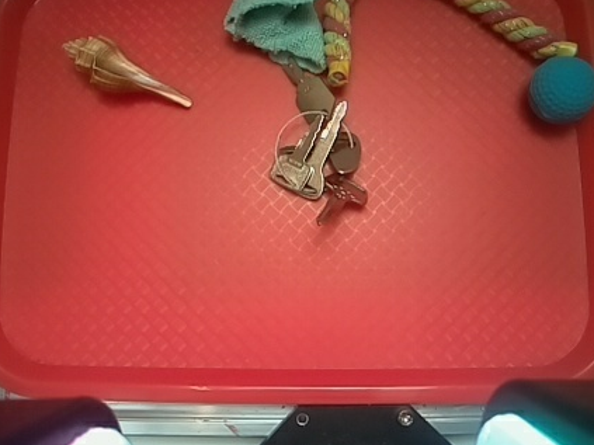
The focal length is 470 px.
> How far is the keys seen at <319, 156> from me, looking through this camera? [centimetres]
28.9 cm.
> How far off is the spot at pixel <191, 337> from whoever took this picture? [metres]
0.279 m.
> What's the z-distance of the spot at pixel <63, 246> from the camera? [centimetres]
29.2 cm.
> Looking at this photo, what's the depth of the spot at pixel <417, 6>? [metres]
0.313 m.
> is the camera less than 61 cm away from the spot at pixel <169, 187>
Yes.
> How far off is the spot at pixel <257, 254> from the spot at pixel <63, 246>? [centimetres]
12.6 cm.
